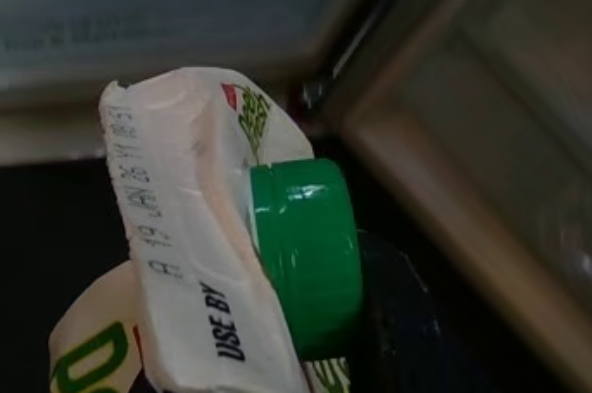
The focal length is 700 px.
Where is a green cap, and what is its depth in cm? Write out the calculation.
Position in the image: (302, 255)
Endpoints: (296, 160), (324, 358)
Span in the image = sqrt((324 - 296)^2 + (358 - 160)^2) = 200 px
Physical span: about 2.6 cm
Depth = focal length * physical span / span in the image = 700 * 2.6 / 200 = 9.1 cm
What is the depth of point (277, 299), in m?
0.078
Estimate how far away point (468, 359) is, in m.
0.074
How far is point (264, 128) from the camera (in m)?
0.119
